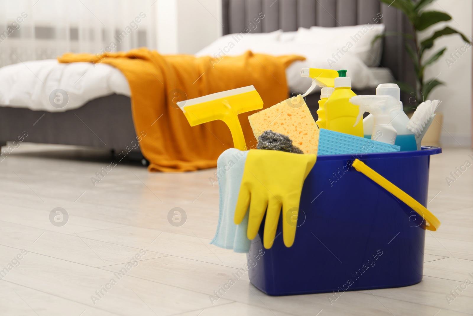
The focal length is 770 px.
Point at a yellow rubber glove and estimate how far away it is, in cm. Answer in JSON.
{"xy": [272, 192], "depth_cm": 144.1}
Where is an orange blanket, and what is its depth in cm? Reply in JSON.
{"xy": [194, 82], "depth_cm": 365.1}
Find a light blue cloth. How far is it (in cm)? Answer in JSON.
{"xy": [229, 202], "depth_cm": 149.8}
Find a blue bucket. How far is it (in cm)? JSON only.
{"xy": [350, 229], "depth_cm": 151.1}
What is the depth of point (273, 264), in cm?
149.5
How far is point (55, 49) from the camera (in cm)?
575.4
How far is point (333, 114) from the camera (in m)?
1.594
